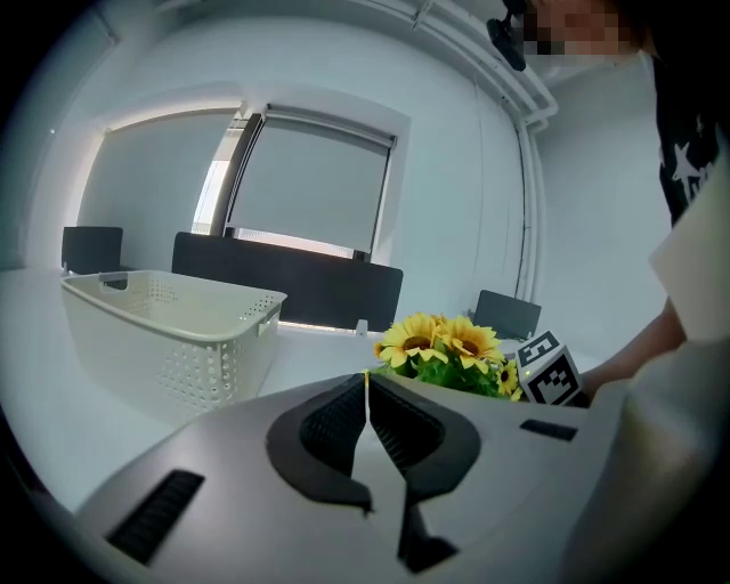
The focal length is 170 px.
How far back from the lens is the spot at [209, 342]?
~0.10 m
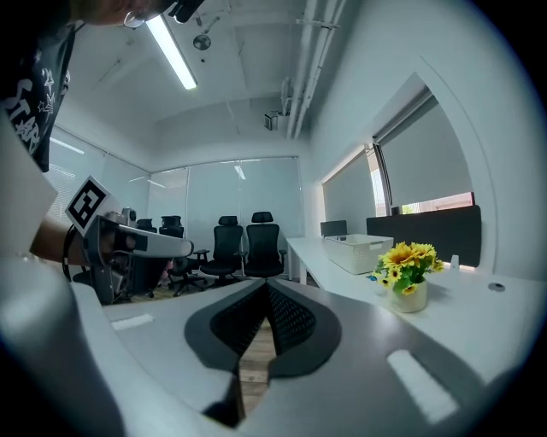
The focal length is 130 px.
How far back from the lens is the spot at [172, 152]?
~2.45 m
